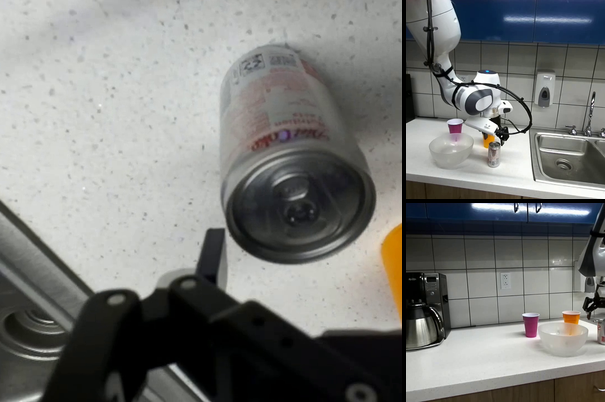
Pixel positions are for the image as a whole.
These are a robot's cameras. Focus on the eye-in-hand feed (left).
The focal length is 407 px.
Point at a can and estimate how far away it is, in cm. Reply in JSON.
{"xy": [284, 111], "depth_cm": 14.9}
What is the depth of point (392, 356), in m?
0.087
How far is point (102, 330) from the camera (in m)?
0.095
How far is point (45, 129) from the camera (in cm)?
23.0
